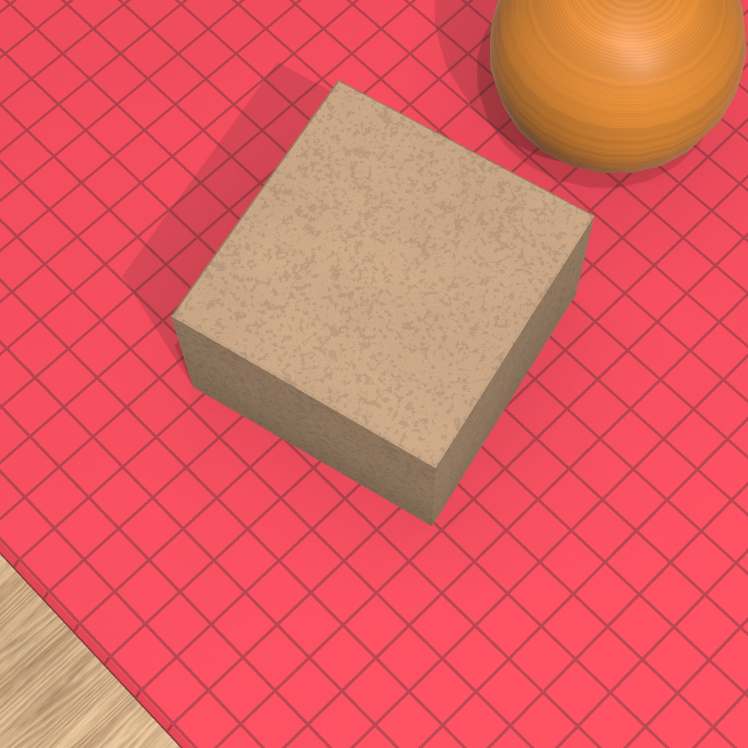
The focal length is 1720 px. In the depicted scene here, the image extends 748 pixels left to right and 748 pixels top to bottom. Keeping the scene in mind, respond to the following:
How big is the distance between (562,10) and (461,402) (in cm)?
12.8

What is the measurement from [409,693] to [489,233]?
0.461 ft

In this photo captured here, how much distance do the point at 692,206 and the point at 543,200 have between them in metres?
0.086

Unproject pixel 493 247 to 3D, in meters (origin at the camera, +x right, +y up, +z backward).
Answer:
(0.035, 0.037, -0.508)

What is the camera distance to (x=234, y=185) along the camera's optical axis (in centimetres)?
58.4

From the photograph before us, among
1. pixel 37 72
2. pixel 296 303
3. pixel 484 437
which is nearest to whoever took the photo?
pixel 296 303

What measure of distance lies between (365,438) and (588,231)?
9.3 cm

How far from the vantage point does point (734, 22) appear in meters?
0.534

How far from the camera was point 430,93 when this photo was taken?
595 millimetres

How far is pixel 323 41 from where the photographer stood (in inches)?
23.76

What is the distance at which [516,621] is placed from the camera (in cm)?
52.8

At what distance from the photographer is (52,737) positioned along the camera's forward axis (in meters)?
1.448

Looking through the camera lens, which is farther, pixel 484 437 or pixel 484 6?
pixel 484 6

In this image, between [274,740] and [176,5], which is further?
[176,5]

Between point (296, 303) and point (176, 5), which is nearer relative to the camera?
point (296, 303)

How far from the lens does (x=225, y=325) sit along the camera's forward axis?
500 mm

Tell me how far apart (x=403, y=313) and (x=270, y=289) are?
4.0 centimetres

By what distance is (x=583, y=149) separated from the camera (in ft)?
1.779

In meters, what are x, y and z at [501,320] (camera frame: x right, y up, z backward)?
(0.037, 0.015, -0.499)

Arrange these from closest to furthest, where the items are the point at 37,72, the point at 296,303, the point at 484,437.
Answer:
the point at 296,303 < the point at 484,437 < the point at 37,72

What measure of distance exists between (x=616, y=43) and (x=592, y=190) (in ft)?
0.238

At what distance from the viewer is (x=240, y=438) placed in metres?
0.551

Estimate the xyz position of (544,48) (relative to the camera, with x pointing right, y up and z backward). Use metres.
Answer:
(0.052, 0.099, -0.527)
